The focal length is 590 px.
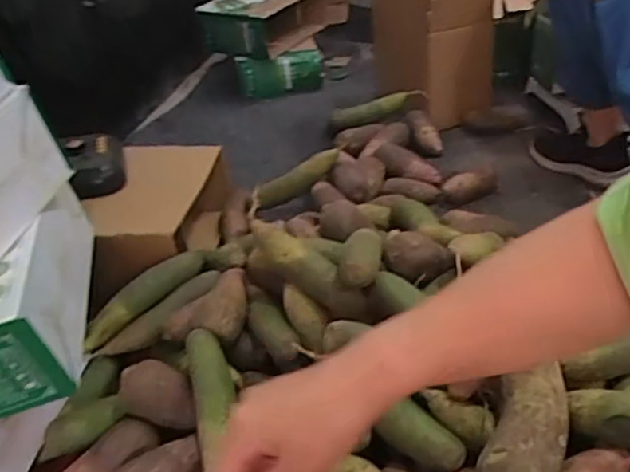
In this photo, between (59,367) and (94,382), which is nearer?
(59,367)

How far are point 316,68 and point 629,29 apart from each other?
1161mm

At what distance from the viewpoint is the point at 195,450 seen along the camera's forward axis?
77.6cm

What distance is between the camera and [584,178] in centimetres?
130.6

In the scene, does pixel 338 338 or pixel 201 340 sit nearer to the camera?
pixel 338 338

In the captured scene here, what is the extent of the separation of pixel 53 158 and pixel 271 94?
1.274 m

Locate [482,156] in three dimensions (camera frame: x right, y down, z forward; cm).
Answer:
(41.6, -19.7, 146.7)

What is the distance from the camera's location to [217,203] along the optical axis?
4.416 ft

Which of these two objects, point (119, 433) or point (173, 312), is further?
point (173, 312)

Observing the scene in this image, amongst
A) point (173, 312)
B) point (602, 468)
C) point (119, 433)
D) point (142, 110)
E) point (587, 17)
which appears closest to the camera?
point (602, 468)

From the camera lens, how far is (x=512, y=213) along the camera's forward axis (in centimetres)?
124.7

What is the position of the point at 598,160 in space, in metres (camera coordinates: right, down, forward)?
(0.627, -0.167, 1.309)

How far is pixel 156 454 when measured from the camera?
75.7 centimetres

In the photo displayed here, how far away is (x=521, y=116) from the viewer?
1.579 meters

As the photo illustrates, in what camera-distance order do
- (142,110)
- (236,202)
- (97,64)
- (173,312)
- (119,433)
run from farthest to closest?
1. (142,110)
2. (97,64)
3. (236,202)
4. (173,312)
5. (119,433)

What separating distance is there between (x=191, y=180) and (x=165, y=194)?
0.253ft

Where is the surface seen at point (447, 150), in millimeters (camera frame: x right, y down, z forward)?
(335, -217, 1495)

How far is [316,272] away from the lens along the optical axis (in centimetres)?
84.0

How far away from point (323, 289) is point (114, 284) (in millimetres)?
410

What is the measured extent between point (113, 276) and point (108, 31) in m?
0.835

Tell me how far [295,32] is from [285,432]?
1793 millimetres

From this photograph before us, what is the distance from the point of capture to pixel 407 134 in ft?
4.992

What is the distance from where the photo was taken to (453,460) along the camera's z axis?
66.8 cm
